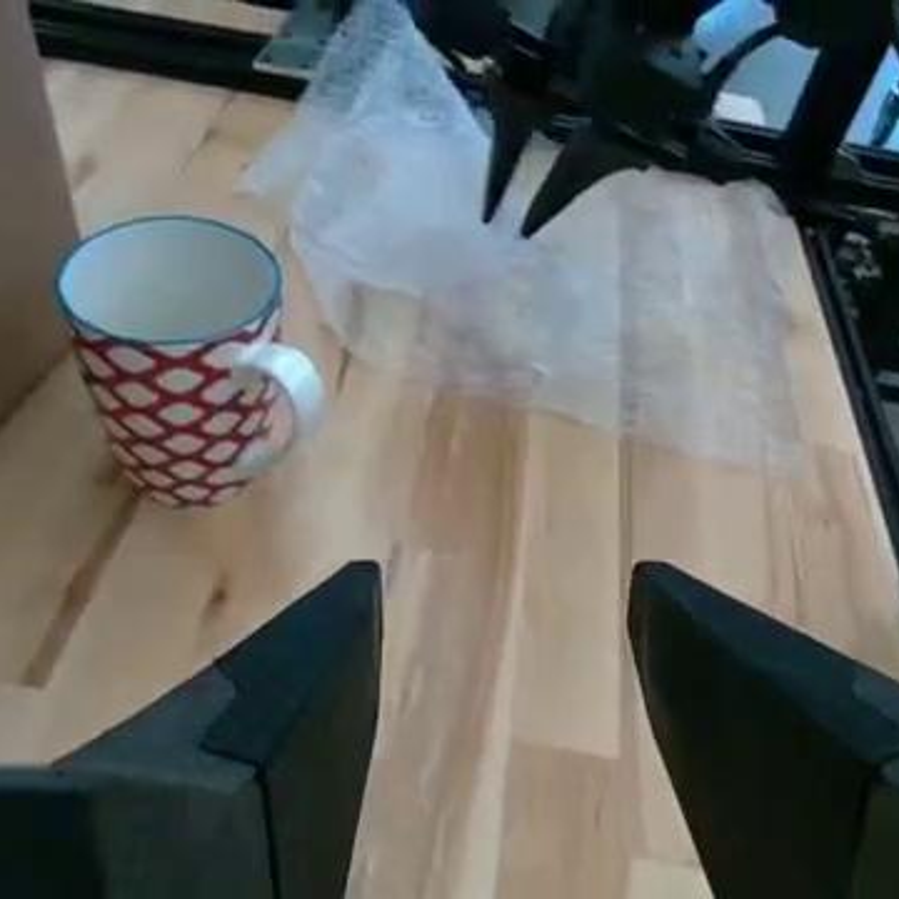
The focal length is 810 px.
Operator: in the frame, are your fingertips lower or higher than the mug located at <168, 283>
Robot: lower
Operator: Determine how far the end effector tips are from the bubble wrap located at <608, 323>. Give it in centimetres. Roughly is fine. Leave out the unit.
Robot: 40
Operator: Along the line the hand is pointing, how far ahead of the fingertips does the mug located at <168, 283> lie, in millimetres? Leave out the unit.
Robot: 245
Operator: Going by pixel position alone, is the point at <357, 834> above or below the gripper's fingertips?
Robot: below
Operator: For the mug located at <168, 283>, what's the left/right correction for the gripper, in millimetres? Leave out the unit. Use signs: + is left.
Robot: 124
